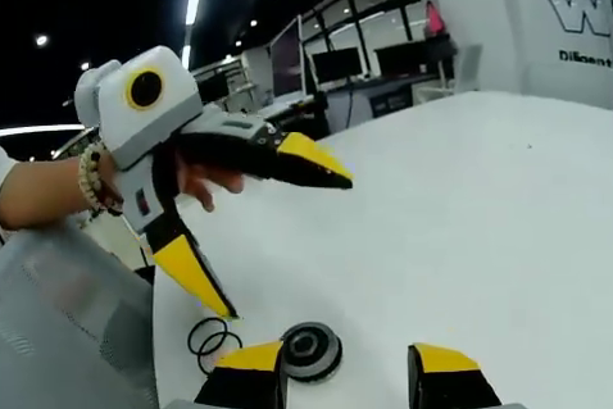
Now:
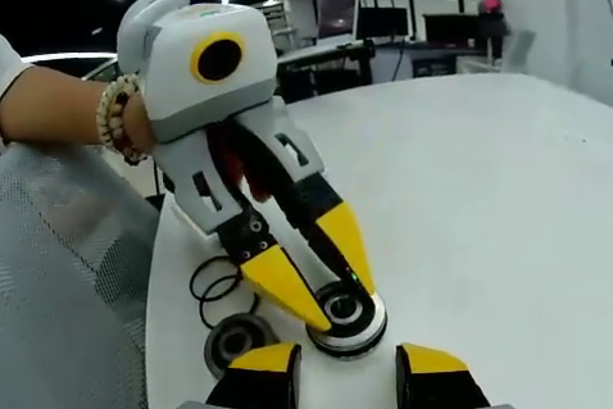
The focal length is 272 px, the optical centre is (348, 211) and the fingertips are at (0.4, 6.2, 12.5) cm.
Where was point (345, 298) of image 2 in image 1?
[305, 335]
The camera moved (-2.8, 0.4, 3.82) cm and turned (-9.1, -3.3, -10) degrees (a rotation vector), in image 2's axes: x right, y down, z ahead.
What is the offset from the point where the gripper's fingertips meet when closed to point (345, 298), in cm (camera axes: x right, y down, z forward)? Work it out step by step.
Same point in image 1: (305, 335)
Lens distortion: too large to triangulate
Depth by eye ≈ 13.5 cm
Right of the camera ≈ -0.1 cm
Down from the camera ≈ 4.5 cm
Offset = (right, down, depth) - fingertips = (-0.1, 4.5, 13.5) - (0.4, 6.2, 12.5) = (-0.5, -1.7, 1.0) cm
Between the fingers? maybe
